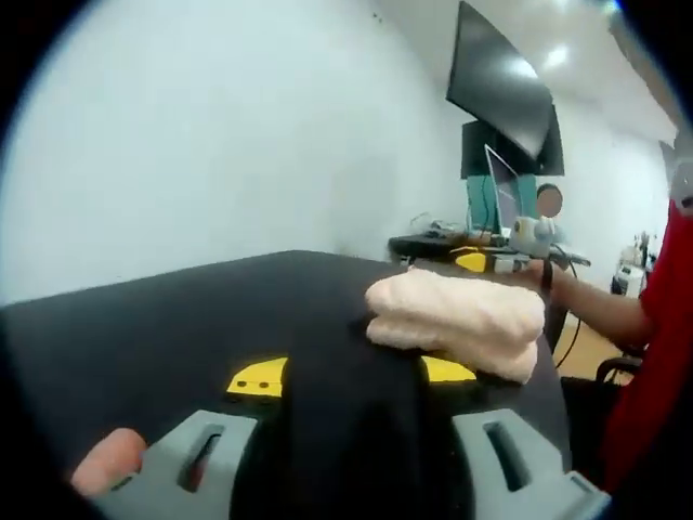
pixel (452, 403) depth estimate - 7 cm.
pixel (366, 168) to pixel (374, 267) straight line - 65 cm.
direct distance pixel (375, 128)–pixel (257, 198) - 73 cm.
sensor-to-pixel (498, 105) distance - 42 cm.
pixel (374, 267) depth (from camera) - 55 cm.
pixel (450, 166) vs pixel (375, 128) farther - Pixel (450, 166).
